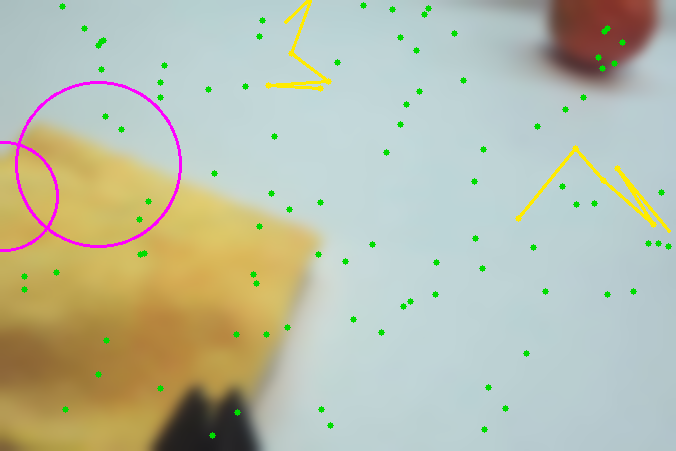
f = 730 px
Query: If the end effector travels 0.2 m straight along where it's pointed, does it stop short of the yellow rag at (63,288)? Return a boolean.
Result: False
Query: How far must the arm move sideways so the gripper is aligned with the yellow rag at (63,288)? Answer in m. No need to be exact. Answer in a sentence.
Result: The lateral move that lines the hand up with the yellow rag at (63,288) is 0.07 m to the left.
